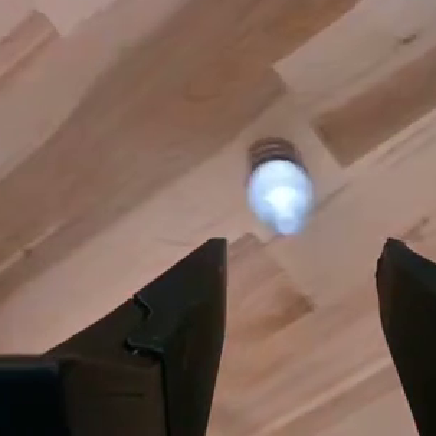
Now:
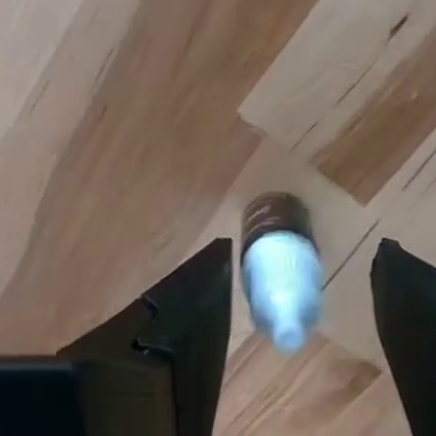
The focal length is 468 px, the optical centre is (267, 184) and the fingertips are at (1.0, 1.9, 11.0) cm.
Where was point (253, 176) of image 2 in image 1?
[269, 120]
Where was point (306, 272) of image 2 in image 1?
[291, 205]
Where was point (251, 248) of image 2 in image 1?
[257, 169]
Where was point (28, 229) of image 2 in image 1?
[69, 110]
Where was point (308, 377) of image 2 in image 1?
[256, 299]
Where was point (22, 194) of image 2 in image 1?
[76, 78]
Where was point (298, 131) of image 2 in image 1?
[313, 95]
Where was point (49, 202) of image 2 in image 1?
[97, 91]
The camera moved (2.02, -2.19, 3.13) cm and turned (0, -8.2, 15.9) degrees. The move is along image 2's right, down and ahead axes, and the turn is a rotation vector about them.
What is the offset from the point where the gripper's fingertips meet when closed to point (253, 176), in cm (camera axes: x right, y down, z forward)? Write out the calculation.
Same point in image 1: (269, 120)
Lens distortion: small
Corrected for the turn = (269, 120) rotated by (0, 8.2, -15.9) degrees = (318, 112)
Shift in x = 318 - 253 = 65 px
Pixels from centre = 318 - 267 = 51 px
Depth = (focal length * move right - pixels from centre * move ahead) / shift = (468 * 2.02 - 51 * 3.13) / 65 = (945.36 - 159.63) / 65 = 785.73 / 65 = 12.1 cm
Right of the camera = (x - centre x) * depth / focal length = (253 - 267) * 12.1 / 468 = -0.4 cm
Down from the camera = (y - centre y) * depth / focal length = (176 - 184) * 12.1 / 468 = -0.2 cm
From the fingertips = (right, down, depth) - fingertips = (-0.4, -0.2, 12.1) - (1.0, 1.9, 11.0) = (-1.4, -2.1, 1.1) cm
Between the fingers? no
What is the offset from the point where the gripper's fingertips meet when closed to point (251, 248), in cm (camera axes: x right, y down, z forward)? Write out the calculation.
Same point in image 1: (257, 169)
Lens distortion: small
Corrected for the turn = (257, 169) rotated by (0, 8.2, -15.9) degrees = (320, 163)
Shift in y = 163 - 248 = -85 px
Pixels from centre = 163 - 184 = -21 px
Depth = (focal length * move down - pixels from centre * move ahead) / shift = (468 * (-2.19) - (-21) * 3.13) / (-85) = (-1024.92 - (-65.73)) / (-85) = -959.19 / (-85) = 11.3 cm
Right of the camera = (x - centre x) * depth / focal length = (251 - 267) * 11.3 / 468 = -0.4 cm
Down from the camera = (y - centre y) * depth / focal length = (248 - 184) * 11.3 / 468 = 1.5 cm
From the fingertips = (right, down, depth) - fingertips = (-0.4, 1.5, 11.3) - (1.0, 1.9, 11.0) = (-1.4, -0.4, 0.3) cm
Between the fingers? yes
